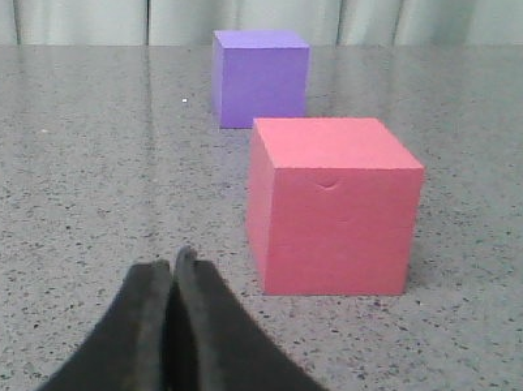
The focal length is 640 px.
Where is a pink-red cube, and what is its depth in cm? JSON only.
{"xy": [333, 181], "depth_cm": 25.6}
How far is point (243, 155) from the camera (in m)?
0.420
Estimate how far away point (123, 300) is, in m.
0.096
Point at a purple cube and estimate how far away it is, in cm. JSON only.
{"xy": [261, 67], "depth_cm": 44.7}
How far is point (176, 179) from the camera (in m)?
0.385
